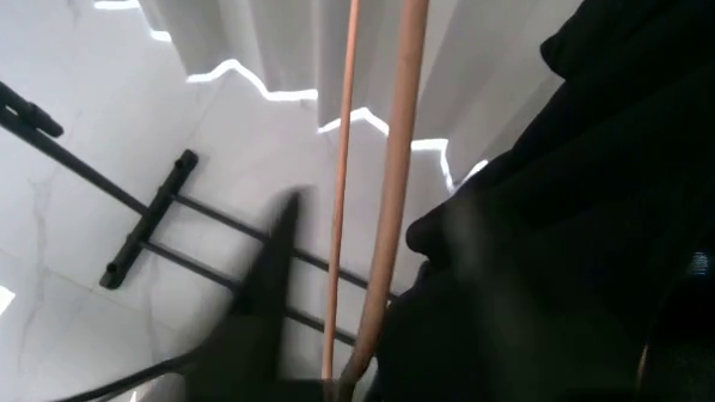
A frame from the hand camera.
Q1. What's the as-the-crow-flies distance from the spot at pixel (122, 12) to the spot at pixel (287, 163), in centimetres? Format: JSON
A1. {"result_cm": 71.4}

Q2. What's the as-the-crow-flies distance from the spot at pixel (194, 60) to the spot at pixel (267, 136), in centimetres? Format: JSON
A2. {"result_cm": 33.6}

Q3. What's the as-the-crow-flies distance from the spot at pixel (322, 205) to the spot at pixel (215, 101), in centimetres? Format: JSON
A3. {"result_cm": 44.2}

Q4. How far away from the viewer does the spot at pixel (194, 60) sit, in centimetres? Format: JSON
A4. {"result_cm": 115.6}

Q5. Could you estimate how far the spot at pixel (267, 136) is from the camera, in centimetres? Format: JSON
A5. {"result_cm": 110.9}

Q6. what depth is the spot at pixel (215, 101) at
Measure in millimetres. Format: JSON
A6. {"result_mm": 1126}

